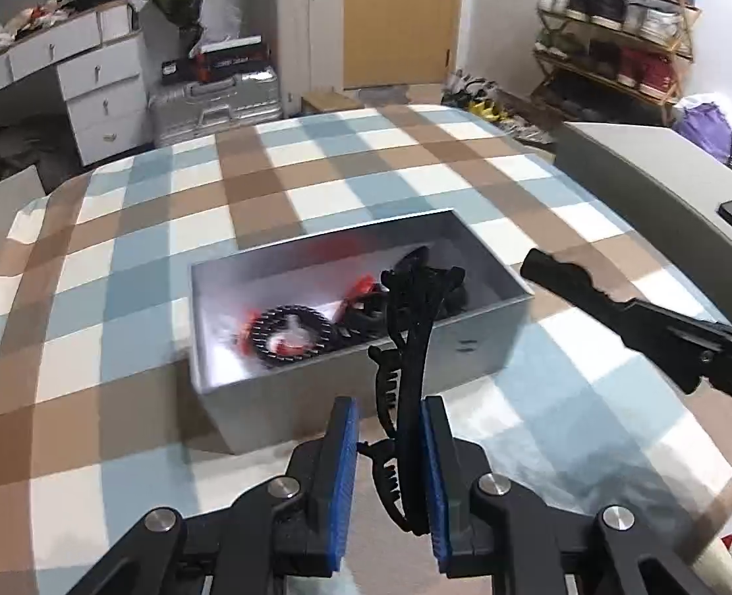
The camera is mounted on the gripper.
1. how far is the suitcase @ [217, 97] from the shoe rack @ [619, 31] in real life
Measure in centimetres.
144.4 centimetres
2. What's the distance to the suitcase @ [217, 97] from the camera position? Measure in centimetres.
121.8 centimetres
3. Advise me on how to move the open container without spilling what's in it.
Keep it level and support it from both sides, since it has no lid on.
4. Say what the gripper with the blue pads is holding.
A black plastic hair clip
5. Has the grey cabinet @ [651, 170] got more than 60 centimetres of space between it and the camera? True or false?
false
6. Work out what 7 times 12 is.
7 times 12 is 84.
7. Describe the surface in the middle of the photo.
A table with a checked cloth
